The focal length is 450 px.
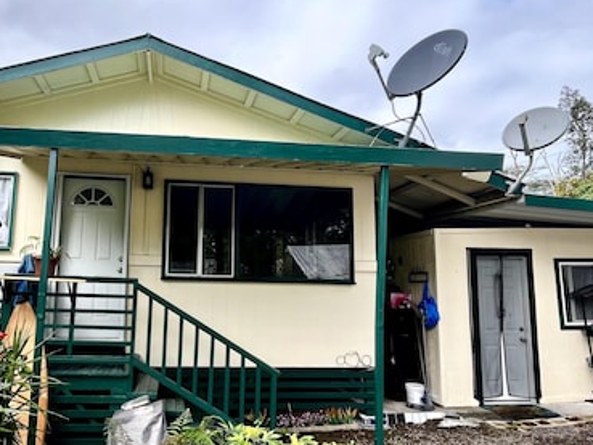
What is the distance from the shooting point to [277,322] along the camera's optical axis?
5.49 metres

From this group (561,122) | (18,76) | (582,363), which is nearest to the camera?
(18,76)

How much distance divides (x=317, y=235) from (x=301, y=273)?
545 mm

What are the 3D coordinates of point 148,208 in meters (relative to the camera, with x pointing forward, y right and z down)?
(5.20, -1.83, -0.18)

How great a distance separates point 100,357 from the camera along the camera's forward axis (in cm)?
343

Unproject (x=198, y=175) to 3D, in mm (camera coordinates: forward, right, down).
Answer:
(5399, -1248, -574)

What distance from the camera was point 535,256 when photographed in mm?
6943

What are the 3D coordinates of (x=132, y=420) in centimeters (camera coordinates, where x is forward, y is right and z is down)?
(302, -119, 143)

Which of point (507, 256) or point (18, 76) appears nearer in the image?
point (18, 76)

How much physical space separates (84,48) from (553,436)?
670 cm

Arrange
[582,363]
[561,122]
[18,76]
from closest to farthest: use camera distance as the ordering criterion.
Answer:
[18,76] < [561,122] < [582,363]

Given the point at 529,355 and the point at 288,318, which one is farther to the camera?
the point at 529,355

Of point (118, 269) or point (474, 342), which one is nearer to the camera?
point (118, 269)

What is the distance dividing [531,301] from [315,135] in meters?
3.74

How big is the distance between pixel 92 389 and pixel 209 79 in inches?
151

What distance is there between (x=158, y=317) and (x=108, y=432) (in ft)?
6.54

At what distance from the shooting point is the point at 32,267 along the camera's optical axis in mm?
4386

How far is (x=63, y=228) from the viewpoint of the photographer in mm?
4973

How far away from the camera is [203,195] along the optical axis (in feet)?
17.8

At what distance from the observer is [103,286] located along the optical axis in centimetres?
497

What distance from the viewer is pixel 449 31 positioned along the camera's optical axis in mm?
5055

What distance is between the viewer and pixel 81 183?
5.12 m

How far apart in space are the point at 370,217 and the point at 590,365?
3.78 m
